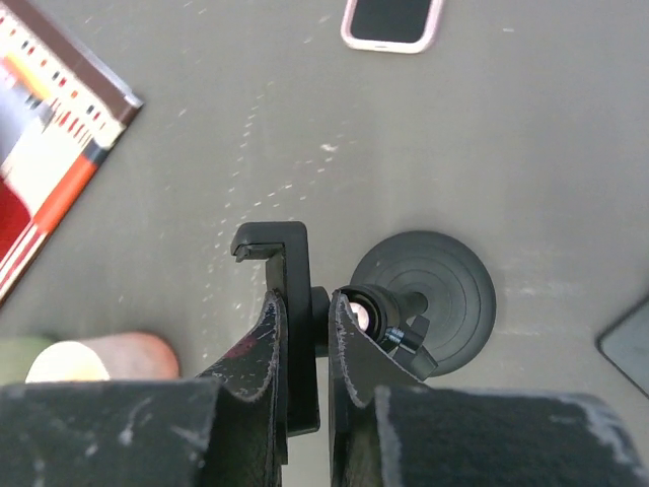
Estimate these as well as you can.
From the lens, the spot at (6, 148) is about 46.1 centimetres away.
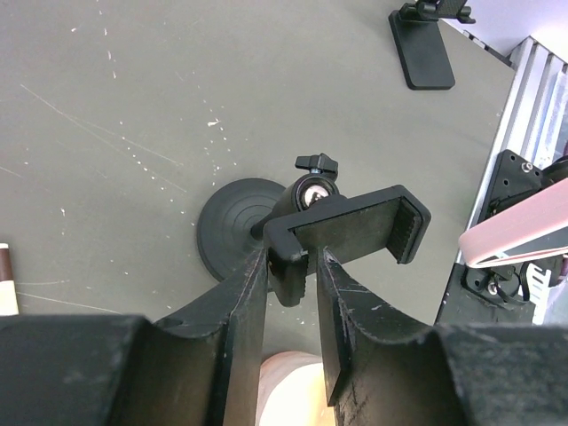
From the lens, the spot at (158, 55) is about 36.2 centimetres away.
